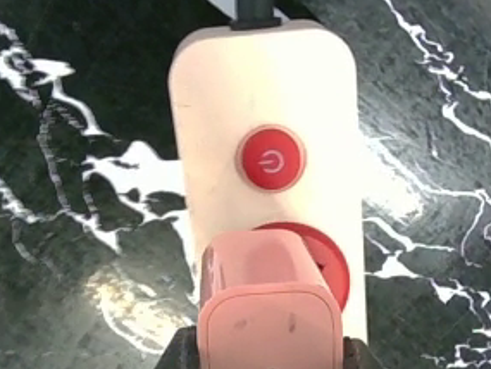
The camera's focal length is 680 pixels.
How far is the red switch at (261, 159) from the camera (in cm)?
17.5
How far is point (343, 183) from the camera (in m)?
0.18
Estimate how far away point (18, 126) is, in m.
0.19
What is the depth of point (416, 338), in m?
0.23
